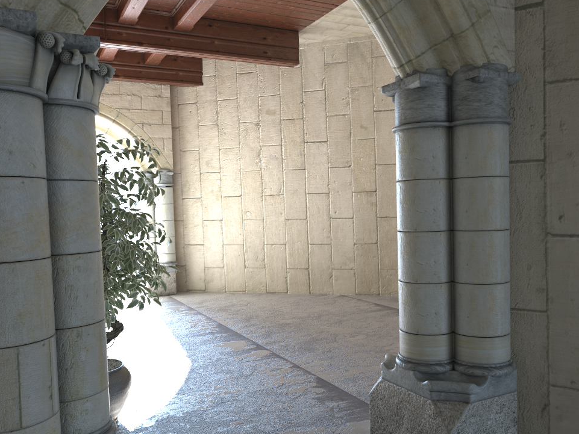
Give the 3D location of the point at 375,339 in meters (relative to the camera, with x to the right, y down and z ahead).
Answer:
(0.76, 1.08, 4.63)

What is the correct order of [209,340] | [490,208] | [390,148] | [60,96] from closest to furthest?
[60,96], [490,208], [209,340], [390,148]

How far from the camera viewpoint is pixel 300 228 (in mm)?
7224

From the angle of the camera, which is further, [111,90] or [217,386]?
[111,90]

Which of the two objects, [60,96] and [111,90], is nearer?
[60,96]

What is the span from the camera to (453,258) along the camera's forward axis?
239cm

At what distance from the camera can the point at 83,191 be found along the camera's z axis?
1.71m

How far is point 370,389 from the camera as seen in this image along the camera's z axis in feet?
11.1

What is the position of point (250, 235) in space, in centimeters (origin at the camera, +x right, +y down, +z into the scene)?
(-55, 25, 745)

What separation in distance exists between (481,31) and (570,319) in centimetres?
131

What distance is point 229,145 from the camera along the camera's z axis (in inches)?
295

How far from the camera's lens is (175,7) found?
18.8 ft

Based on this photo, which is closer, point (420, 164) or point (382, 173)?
point (420, 164)

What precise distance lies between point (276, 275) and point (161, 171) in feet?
7.04

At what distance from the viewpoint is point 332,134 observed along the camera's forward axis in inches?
278

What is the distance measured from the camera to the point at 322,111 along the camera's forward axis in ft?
23.3

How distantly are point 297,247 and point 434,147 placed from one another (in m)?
4.97

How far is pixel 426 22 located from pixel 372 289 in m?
5.00

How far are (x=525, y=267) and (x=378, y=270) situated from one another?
4514 mm

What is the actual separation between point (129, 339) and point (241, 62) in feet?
13.7

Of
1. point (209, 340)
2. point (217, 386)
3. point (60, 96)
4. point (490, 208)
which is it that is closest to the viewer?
point (60, 96)

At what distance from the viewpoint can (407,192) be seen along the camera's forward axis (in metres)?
2.40

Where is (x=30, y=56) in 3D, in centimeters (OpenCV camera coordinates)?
(-73, -45, 153)
